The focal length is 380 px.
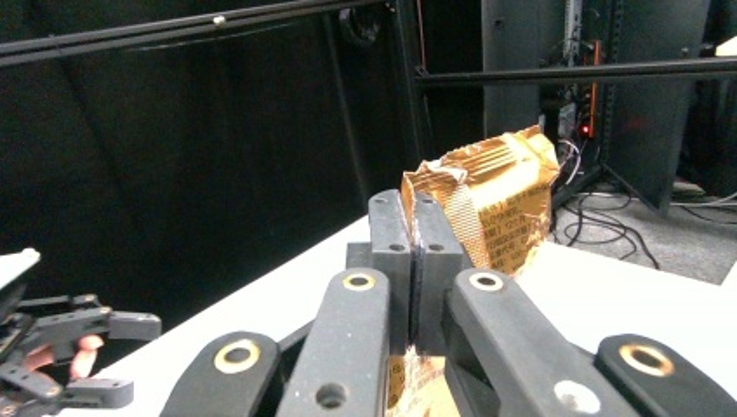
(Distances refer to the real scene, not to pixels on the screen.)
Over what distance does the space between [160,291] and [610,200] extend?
1.861 m

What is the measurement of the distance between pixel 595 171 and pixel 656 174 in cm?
48.4

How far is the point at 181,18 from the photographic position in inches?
37.29

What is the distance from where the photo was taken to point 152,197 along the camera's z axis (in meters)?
1.008

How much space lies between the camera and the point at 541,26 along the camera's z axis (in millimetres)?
1534

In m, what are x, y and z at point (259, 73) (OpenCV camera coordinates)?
(-0.324, -0.403, 1.130)

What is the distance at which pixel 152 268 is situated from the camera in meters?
1.036

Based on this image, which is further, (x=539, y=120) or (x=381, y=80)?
(x=539, y=120)

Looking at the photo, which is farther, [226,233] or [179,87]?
[226,233]

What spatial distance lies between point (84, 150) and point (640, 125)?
5.958ft

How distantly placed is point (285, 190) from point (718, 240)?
5.131 ft

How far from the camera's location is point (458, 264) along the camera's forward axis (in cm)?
8.0

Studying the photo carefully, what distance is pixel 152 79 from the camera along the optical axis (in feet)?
3.153

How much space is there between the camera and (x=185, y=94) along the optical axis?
1.015 m

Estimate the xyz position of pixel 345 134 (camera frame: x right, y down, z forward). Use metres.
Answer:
(-0.082, -0.265, 1.362)

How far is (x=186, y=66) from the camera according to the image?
3.298 ft

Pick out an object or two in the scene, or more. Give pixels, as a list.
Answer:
- crinkled packet (496, 197)

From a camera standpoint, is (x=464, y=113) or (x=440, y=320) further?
(x=464, y=113)
